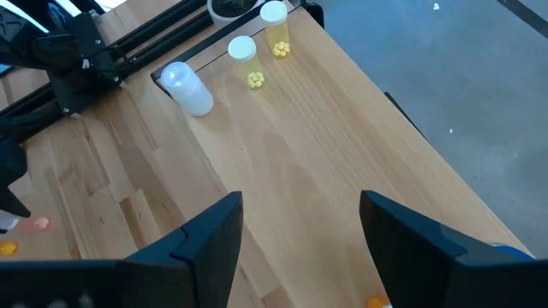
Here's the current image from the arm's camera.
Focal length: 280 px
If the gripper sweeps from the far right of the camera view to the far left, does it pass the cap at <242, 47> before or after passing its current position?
after
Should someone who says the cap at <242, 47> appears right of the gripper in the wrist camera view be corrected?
yes
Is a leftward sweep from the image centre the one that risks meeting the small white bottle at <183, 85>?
yes
